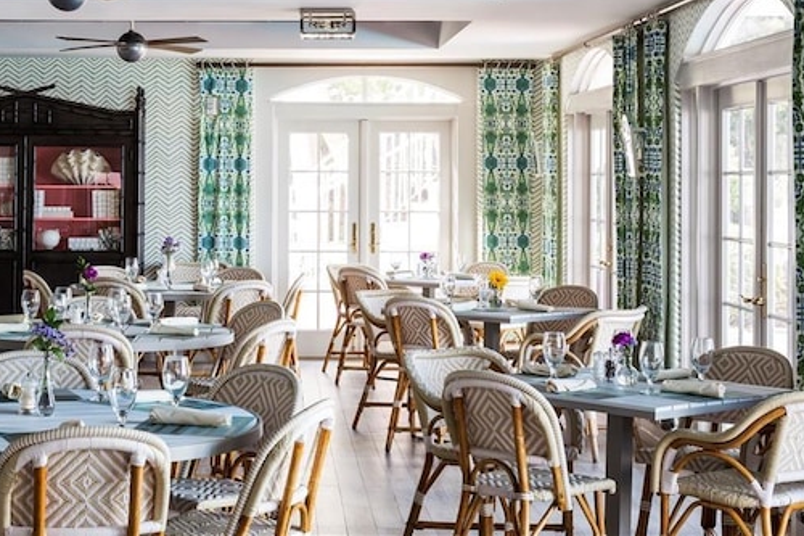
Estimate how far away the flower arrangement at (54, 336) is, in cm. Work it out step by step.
Edge pixels: (53, 306), (53, 357)
Real size ≈ 17.9 cm
Size in the image = 357 - 306 = 51 px
Focal length ≈ 1310 px
Depth = focal length * real size / size in the image = 1310 * 17.9 / 51 = 459.8 cm
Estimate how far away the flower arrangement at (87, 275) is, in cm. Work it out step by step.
Edge pixels: (84, 258), (87, 294)
Real size ≈ 20.9 cm
Size in the image = sqrt((87 - 84)^2 + (294 - 258)^2) = 36 px
Depth = focal length * real size / size in the image = 1310 * 20.9 / 36 = 760.5 cm
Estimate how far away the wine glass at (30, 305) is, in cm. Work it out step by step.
Edge pixels: (30, 288), (30, 323)
Real size ≈ 18.1 cm
Size in the image = 323 - 288 = 35 px
Depth = focal length * real size / size in the image = 1310 * 18.1 / 35 = 677.5 cm
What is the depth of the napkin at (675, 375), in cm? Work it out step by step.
Edge pixels: (656, 376), (692, 371)
Real size ≈ 15.4 cm
Size in the image = sqrt((692 - 656)^2 + (376 - 371)^2) = 36 px
Depth = focal length * real size / size in the image = 1310 * 15.4 / 36 = 560.4 cm
